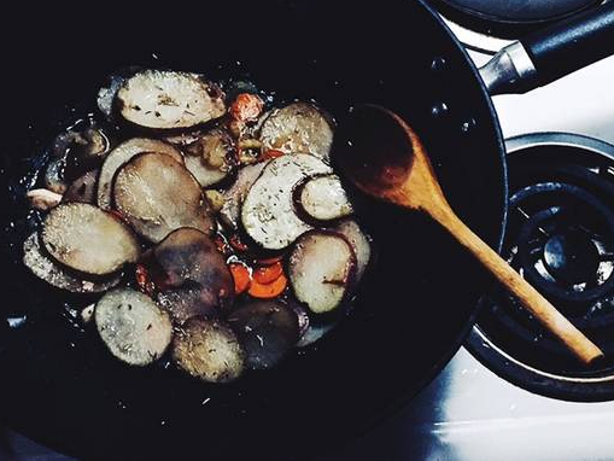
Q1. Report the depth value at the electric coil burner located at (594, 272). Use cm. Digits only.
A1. 94.8

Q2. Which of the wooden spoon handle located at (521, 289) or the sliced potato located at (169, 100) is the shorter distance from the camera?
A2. wooden spoon handle

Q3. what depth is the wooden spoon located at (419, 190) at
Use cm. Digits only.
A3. 89.3

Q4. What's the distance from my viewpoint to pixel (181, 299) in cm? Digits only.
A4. 95.0

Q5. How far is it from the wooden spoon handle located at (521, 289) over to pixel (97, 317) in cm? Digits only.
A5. 30.8

